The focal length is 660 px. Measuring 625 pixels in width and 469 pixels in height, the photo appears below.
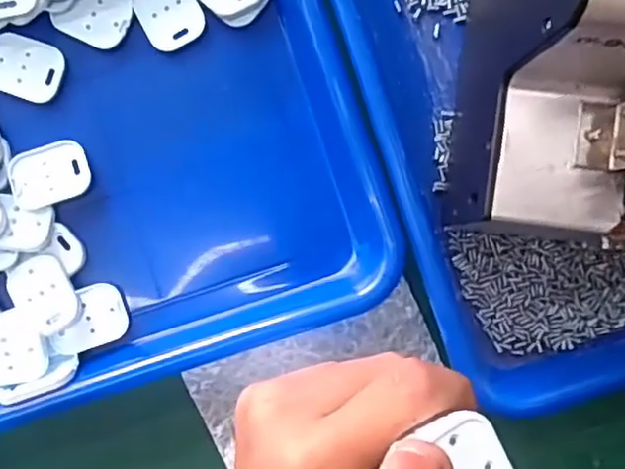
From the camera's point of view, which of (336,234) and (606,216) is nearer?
(606,216)

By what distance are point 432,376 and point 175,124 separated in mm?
194

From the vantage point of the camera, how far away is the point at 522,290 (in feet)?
1.13

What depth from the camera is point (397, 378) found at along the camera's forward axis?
217mm

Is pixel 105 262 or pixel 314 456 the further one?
pixel 105 262

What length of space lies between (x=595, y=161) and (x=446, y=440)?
128 mm

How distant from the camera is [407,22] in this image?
1.125 feet

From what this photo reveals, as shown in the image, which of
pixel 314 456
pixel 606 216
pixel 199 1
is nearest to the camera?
pixel 314 456

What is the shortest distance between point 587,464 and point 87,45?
335mm

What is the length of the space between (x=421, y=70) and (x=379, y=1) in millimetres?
41

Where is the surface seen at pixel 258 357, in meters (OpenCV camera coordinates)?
(-0.027, 0.062, 0.334)

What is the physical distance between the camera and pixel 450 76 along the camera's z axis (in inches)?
13.50

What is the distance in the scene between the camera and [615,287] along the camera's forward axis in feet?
1.13

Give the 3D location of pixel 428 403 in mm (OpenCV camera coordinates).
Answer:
(36, 53, 213)

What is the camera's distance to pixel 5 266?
1.065 feet

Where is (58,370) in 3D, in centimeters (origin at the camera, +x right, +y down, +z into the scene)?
(-12.7, 6.8, 32.3)

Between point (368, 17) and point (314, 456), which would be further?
point (368, 17)

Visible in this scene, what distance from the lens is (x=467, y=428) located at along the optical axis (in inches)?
8.15

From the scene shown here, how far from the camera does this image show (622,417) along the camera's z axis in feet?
1.19

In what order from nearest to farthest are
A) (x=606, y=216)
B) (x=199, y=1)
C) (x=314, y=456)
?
(x=314, y=456)
(x=606, y=216)
(x=199, y=1)

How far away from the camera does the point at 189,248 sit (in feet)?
1.13

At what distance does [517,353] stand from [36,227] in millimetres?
252
